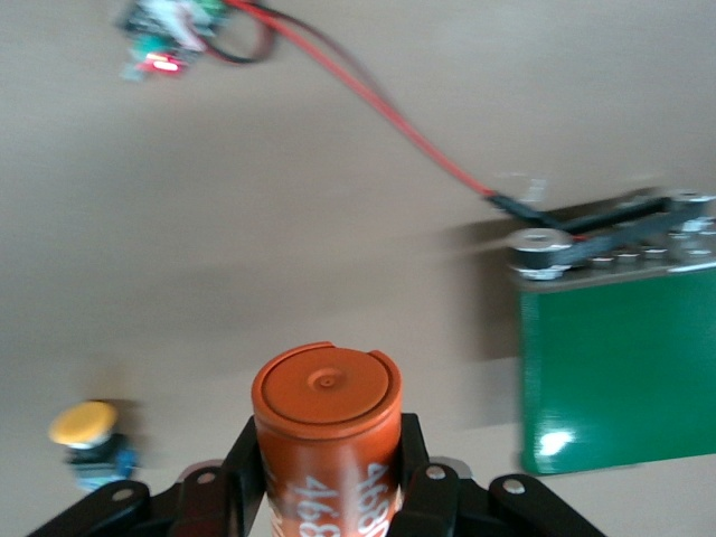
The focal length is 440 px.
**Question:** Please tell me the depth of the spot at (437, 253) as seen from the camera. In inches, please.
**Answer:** Looking through the camera, the spot at (437, 253) is about 11.7 inches away.

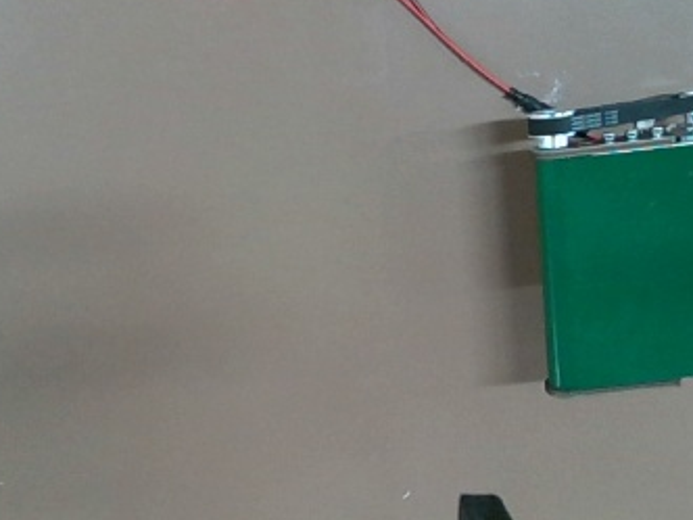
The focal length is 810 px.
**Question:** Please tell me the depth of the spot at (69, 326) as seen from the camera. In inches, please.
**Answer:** Looking through the camera, the spot at (69, 326) is about 22.3 inches away.

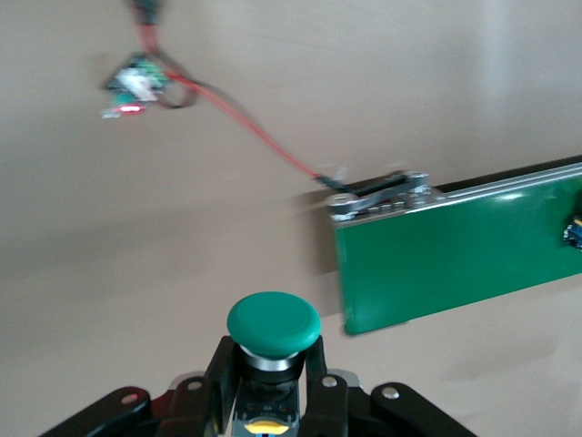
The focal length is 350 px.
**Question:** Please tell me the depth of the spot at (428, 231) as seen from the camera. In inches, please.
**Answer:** Looking through the camera, the spot at (428, 231) is about 15.4 inches away.

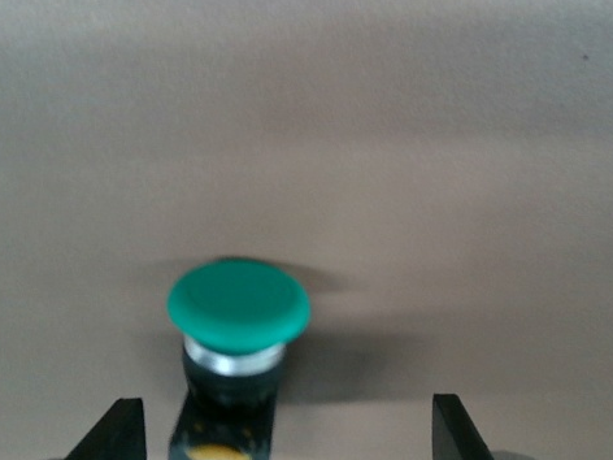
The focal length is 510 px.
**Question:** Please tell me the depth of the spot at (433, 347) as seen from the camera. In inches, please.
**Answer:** Looking through the camera, the spot at (433, 347) is about 6.6 inches away.

